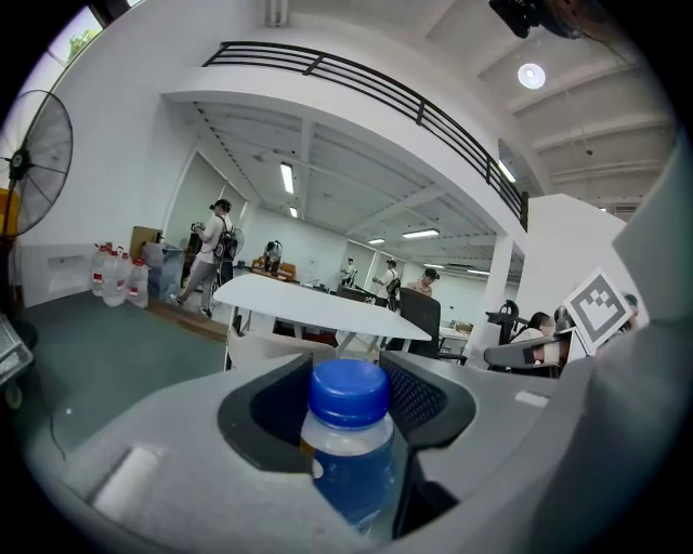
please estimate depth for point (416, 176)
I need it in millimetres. 2260 millimetres.
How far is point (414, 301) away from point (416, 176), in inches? 84.7 inches.
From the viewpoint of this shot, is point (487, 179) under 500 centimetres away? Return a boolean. True
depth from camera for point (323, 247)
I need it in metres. 5.765 metres.
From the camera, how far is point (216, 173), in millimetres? 2947 millimetres.
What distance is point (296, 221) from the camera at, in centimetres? 543.9 centimetres.
